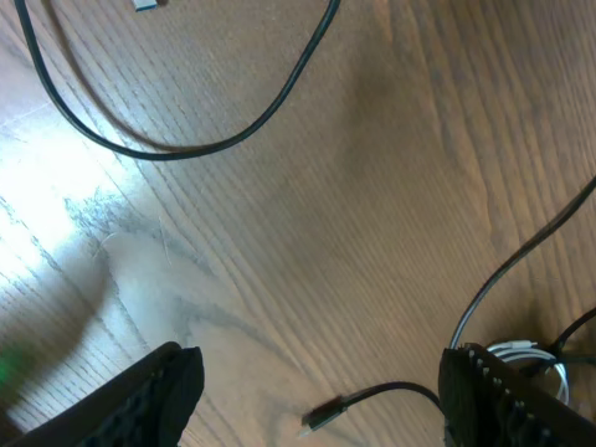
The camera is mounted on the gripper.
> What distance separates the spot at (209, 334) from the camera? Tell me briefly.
Somewhere near 29.8 centimetres.
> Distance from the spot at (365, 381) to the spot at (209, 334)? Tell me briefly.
About 13.5 centimetres, straight-line.
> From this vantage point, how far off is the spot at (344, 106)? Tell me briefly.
Around 25.9 centimetres.
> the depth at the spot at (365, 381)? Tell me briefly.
33.0 centimetres or so.
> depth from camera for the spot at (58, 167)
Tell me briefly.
I'd say 25.0 centimetres.
